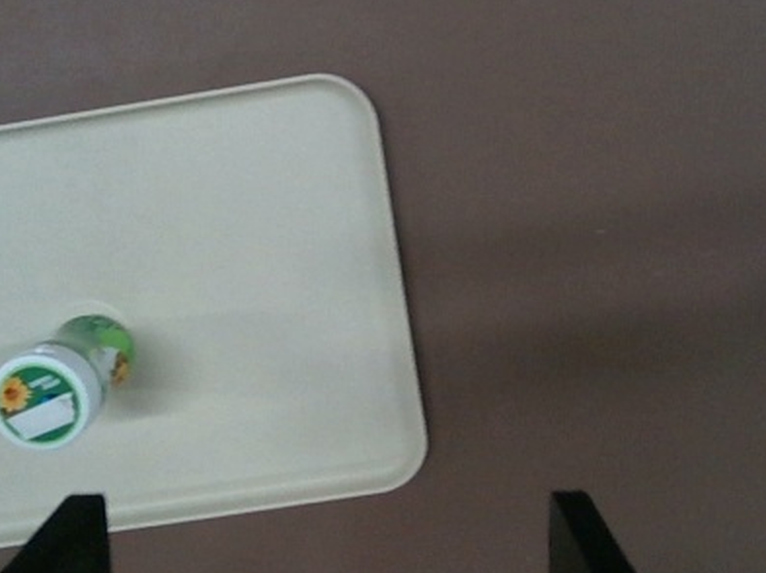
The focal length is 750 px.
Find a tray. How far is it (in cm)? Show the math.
Position in the image: (217, 219)
Opposite edges: (55, 118), (121, 526)
Apparent size = √((121 − 55)² + (526 − 118)²) = 413 px
Real size ≈ 26.8 cm
Distance from the camera = focal length × real size ÷ apparent size = 750 × 26.8 ÷ 413 = 48.7 cm
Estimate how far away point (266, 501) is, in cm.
49.5
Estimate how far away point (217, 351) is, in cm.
47.6
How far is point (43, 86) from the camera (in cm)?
44.7
